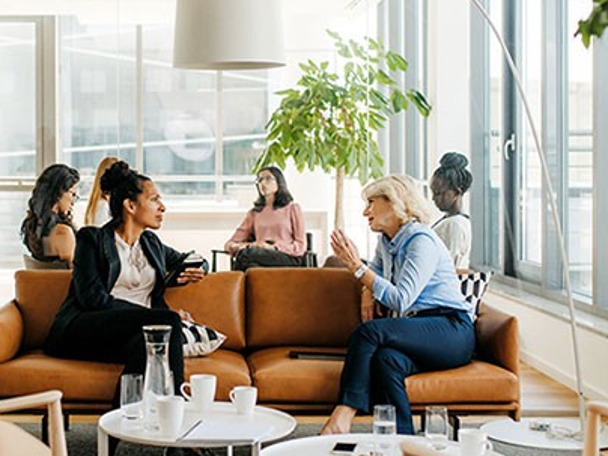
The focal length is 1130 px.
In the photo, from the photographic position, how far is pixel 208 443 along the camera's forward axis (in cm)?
340

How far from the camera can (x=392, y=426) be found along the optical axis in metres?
3.40

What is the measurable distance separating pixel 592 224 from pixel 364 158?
1324 millimetres

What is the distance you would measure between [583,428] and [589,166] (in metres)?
1.48

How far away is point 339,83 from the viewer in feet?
18.0

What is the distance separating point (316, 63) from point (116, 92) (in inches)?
38.5

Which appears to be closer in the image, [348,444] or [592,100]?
[348,444]

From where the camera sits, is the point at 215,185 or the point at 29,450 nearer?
the point at 29,450

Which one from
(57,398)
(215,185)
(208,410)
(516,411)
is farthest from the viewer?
(215,185)

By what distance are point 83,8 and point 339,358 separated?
2187mm

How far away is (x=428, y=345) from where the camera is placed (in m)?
4.52

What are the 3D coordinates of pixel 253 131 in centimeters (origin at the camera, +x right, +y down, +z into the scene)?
(-24, -47, 548)

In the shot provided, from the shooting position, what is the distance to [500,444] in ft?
16.4

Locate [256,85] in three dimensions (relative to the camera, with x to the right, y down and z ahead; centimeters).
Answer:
(-23, -69, 545)

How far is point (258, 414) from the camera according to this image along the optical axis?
12.4ft

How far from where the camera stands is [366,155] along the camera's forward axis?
17.9 ft

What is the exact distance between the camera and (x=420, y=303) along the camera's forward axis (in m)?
4.71

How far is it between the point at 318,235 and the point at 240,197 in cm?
42

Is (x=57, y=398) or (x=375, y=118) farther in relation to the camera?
(x=375, y=118)

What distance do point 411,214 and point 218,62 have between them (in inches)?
45.5

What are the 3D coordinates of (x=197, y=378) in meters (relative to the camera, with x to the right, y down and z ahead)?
(-0.35, 0.50, 3.75)

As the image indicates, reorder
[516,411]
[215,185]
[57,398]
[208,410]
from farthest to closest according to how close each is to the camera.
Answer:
[215,185] > [516,411] > [208,410] > [57,398]

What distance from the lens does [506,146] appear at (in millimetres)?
5956
